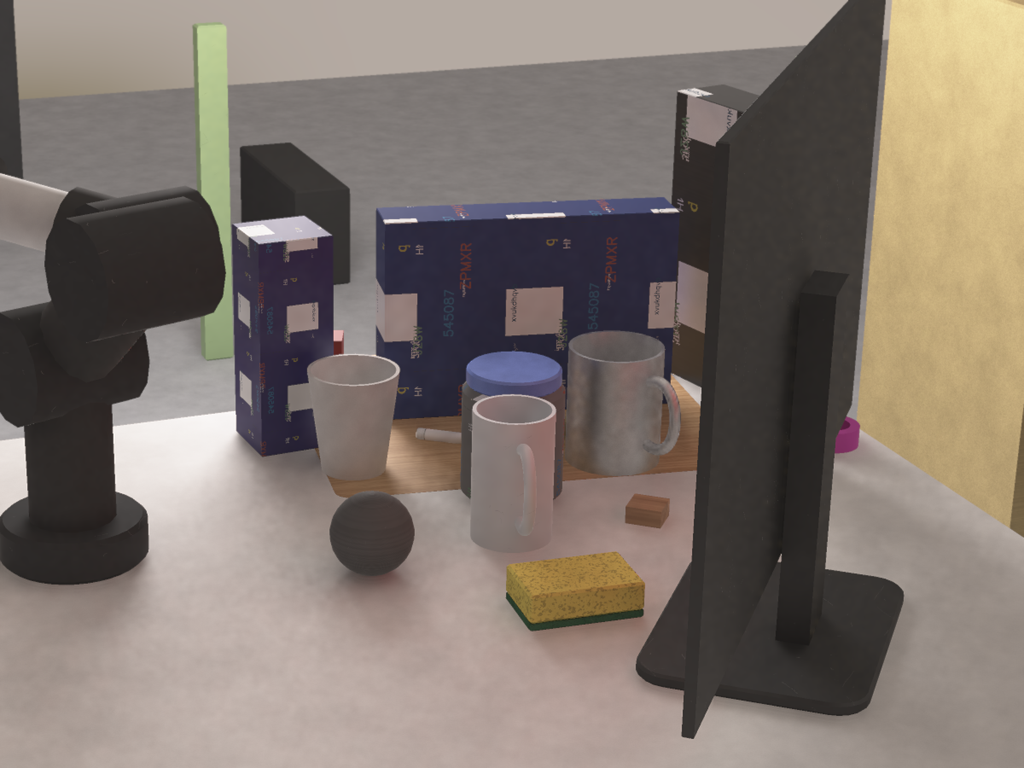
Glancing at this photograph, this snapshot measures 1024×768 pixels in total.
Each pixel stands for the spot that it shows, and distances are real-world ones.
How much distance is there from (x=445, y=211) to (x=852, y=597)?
1.834 feet

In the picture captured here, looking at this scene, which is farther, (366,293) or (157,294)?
(366,293)

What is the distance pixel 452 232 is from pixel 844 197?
433 millimetres

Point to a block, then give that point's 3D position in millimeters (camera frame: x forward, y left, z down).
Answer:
[647, 510], at (1834, -112, 105)

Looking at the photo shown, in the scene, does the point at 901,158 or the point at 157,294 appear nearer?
the point at 157,294

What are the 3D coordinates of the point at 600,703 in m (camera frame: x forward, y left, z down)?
(1.553, -0.062, 0.225)

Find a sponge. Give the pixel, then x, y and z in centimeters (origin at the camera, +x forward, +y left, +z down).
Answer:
(574, 590), at (165.5, -4.7, 15.5)

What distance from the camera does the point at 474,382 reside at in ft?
6.027

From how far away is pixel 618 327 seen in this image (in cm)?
206.6

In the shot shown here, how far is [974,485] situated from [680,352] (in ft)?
3.876

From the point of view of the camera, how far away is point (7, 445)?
196.9 centimetres

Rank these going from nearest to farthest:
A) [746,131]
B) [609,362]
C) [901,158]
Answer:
[746,131], [609,362], [901,158]

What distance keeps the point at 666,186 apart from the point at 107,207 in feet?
12.573

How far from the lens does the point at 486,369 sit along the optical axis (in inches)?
72.77

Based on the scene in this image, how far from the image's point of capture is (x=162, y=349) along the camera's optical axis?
4348 mm

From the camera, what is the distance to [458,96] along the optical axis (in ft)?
21.126

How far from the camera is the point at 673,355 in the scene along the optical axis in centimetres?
217.6

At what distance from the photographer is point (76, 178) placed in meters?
5.501

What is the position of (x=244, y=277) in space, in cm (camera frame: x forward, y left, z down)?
(193.3, 23.4, -9.3)
